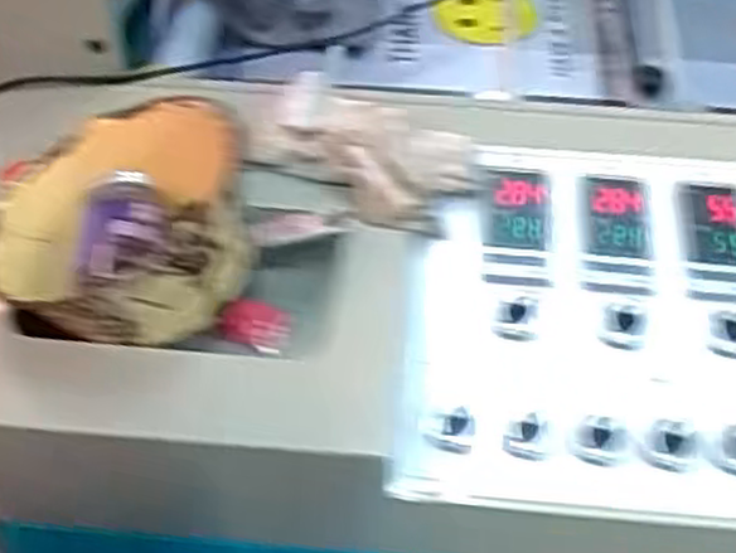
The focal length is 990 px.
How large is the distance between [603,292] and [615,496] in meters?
0.139

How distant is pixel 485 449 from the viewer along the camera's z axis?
559mm

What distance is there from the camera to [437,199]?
663 mm

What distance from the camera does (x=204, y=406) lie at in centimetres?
54.2

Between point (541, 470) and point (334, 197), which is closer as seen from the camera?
point (541, 470)

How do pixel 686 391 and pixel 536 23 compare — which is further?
pixel 536 23

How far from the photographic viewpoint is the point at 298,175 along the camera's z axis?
2.239ft

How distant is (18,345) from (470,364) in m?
0.260

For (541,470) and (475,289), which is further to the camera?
(475,289)

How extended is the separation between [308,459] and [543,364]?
0.507 feet

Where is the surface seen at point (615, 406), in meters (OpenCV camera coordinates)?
(0.144, 0.076, 0.575)

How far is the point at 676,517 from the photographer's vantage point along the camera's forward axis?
0.548 meters

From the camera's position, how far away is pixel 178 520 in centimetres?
57.7

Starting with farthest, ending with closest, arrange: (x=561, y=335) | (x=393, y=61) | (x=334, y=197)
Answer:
(x=393, y=61) > (x=334, y=197) > (x=561, y=335)

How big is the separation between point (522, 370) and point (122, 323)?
0.231 meters

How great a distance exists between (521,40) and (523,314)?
499mm

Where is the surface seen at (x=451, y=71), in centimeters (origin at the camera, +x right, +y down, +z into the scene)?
(8.3, -20.3, 97.6)

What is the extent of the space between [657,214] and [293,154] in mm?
251

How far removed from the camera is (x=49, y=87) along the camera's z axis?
72.9 cm

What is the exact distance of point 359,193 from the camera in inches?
26.19

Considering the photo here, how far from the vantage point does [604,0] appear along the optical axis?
42.50 inches

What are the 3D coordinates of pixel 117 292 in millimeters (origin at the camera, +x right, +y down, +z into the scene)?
(-133, 9, 529)

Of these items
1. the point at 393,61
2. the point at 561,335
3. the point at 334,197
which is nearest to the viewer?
the point at 561,335
